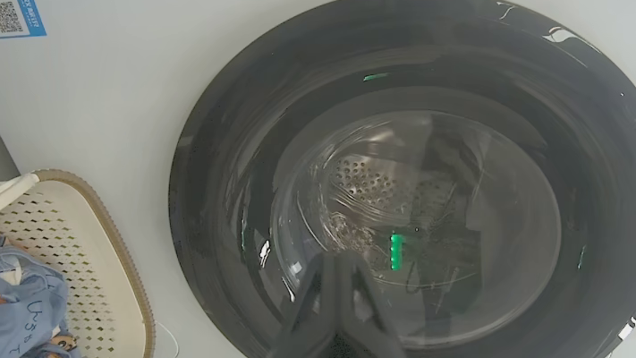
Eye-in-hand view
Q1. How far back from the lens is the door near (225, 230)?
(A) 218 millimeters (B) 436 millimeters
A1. B

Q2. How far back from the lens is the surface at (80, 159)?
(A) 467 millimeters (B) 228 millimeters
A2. A

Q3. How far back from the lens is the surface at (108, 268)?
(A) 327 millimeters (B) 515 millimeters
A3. B

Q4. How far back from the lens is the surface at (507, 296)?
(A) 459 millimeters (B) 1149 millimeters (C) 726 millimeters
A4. A

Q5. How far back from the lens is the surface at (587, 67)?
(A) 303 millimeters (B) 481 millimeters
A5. A

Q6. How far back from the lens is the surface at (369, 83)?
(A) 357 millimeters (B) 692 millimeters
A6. A

